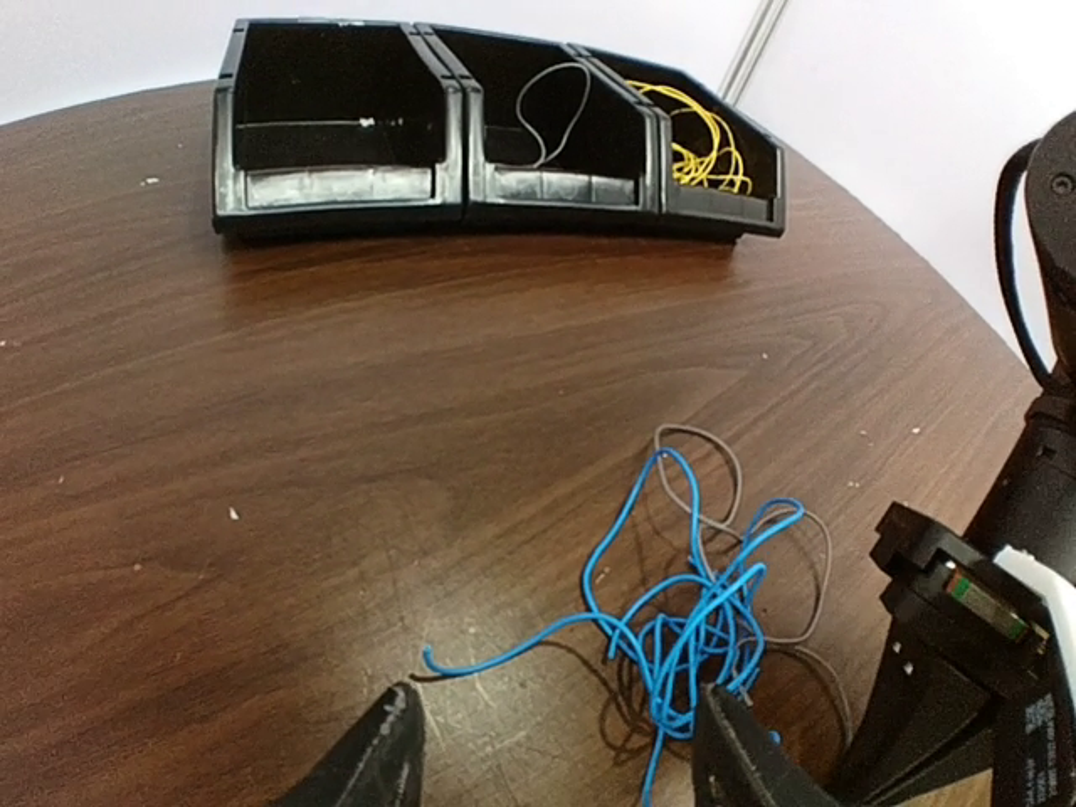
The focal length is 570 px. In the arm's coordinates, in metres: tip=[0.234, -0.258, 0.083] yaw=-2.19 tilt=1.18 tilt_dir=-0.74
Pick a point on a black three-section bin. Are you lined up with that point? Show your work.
Black three-section bin: pixel (357, 126)
Spot straight below the gripper: (486, 759)
Gap right in the image ~ -0.135 m
Gap up in the image ~ 0.363 m
Image right, in the arm's axes = (cos(yaw), sin(yaw)) = (cos(-2.19), sin(-2.19)) = (-0.580, -0.814)
Image up, in the arm's axes = (-sin(yaw), cos(yaw)) = (0.814, -0.580)
Move = gap right * image right + gap up * image up = -0.135 * (-0.580, -0.814) + 0.363 * (0.814, -0.580) = (0.374, -0.101) m
Goal = tip + move = (0.234, -0.258) + (0.374, -0.101) = (0.608, -0.359) m
Distance to move = sqrt(0.374**2 + (-0.101)**2) = 0.387 m
Lined up (within 0.02 m)? 0.387 >= 0.02, so no
